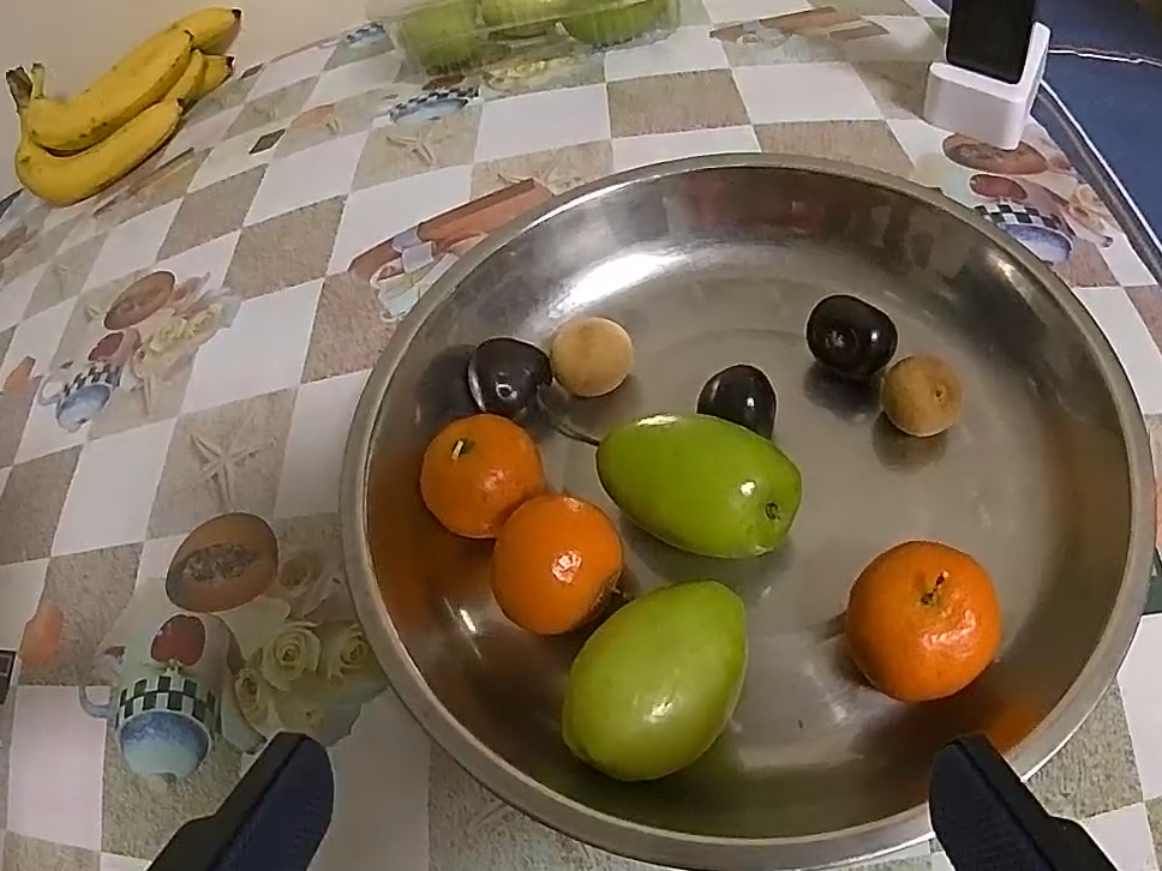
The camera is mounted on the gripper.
Judging from the image, the larger green mango @ 705,485 is about 5.6 centimeters long.
From the image, the width of the larger green mango @ 705,485 is estimated at 3.6 centimeters.
The 3D distance between the larger green mango @ 705,485 and the metal bowl @ 712,258 comes to 11.5 centimeters.
The distance between the lens and the metal bowl is 25.8 centimeters.
